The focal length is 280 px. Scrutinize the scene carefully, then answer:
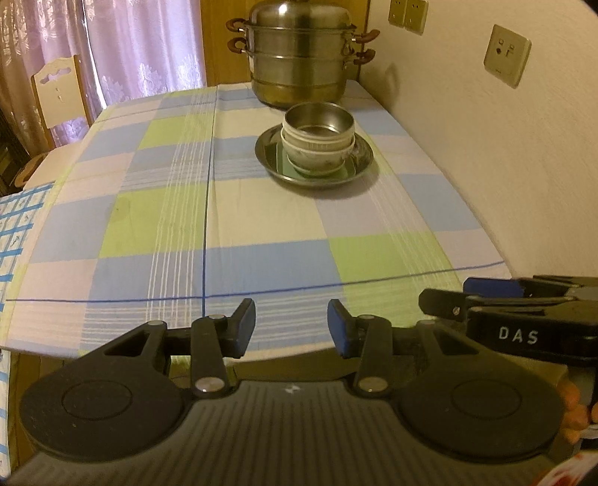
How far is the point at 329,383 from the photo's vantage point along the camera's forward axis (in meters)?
0.061

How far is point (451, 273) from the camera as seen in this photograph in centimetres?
36.2

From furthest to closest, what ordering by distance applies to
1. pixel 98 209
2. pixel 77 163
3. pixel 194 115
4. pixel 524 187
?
pixel 194 115 > pixel 77 163 > pixel 98 209 > pixel 524 187

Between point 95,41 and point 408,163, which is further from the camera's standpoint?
point 95,41

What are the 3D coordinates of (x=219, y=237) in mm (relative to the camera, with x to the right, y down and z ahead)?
(-105, 0, 397)

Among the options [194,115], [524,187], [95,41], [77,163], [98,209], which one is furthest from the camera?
[95,41]

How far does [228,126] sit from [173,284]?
0.414 metres

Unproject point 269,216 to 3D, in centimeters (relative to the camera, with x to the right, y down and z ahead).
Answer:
(-3.4, -3.3, 42.5)

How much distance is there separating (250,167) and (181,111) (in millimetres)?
344

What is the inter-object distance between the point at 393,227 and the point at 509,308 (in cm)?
32.0

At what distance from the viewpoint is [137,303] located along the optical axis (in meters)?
0.320

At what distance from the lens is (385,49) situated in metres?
0.632

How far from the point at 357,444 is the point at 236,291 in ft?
1.034

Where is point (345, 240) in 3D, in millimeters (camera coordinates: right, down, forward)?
(78, 4, 398)

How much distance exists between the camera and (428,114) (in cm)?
53.9

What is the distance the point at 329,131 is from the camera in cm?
46.8

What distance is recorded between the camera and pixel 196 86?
4.935 ft

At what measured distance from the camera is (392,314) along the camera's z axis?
0.325m

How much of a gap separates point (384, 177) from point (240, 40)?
56.3 cm

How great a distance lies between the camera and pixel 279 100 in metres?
0.631

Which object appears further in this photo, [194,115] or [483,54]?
[194,115]

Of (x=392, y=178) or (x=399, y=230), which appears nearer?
(x=399, y=230)

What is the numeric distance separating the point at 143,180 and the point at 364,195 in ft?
1.346
